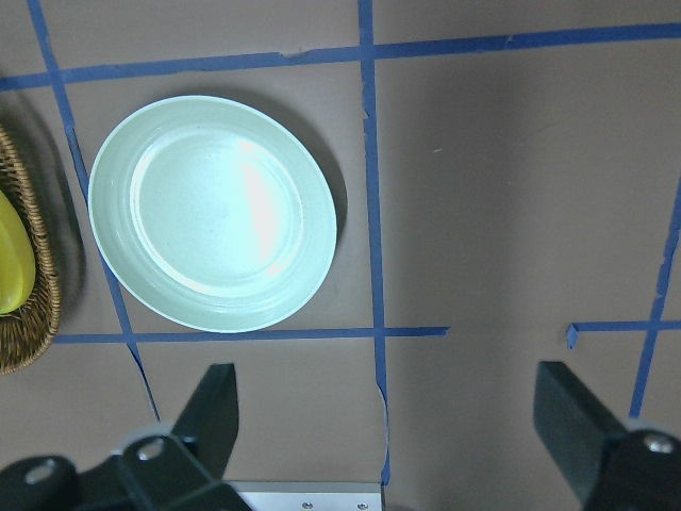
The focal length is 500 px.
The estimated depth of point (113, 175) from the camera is 0.388 m.
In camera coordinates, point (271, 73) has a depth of 0.366 m.
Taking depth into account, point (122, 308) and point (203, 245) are 0.112 m apart.
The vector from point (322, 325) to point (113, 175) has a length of 0.214 m.
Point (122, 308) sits 0.460 m from the camera.
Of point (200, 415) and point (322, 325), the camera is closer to point (200, 415).
